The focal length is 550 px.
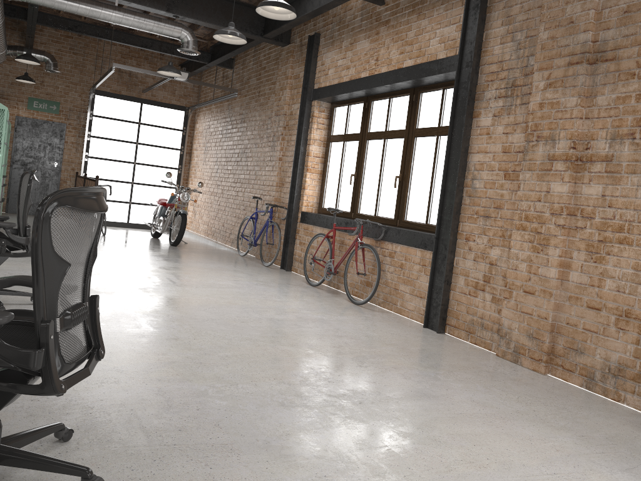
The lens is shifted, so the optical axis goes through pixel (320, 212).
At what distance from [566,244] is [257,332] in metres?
2.52

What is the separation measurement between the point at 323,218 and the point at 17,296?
393 centimetres

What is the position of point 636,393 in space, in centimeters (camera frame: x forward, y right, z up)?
(369, 210, -121)

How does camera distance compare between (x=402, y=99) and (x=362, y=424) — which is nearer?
(x=362, y=424)

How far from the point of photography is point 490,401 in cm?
351

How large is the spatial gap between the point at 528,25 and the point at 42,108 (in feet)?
35.4

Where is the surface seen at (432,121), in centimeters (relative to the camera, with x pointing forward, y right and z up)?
(621, 125, 101)

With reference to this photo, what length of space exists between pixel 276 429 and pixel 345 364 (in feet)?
4.20

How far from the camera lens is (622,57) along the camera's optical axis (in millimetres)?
4001

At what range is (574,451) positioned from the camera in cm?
288

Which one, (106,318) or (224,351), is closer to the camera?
(224,351)

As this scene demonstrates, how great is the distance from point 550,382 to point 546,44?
2665 mm

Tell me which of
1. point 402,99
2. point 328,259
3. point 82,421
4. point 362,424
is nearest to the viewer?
point 82,421

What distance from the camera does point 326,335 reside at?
468 cm

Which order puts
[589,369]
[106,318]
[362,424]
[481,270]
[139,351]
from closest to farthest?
[362,424] < [139,351] < [589,369] < [106,318] < [481,270]

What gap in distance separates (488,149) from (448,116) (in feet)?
3.45

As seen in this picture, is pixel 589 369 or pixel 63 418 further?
pixel 589 369

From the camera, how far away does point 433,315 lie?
17.7 feet

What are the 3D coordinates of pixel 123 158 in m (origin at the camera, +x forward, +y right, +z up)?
(13.05, -4.63, 1.26)

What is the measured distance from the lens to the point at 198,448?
94.7 inches

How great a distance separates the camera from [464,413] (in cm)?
324

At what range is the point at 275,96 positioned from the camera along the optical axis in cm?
930

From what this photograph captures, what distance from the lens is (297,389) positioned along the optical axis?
3.29 m
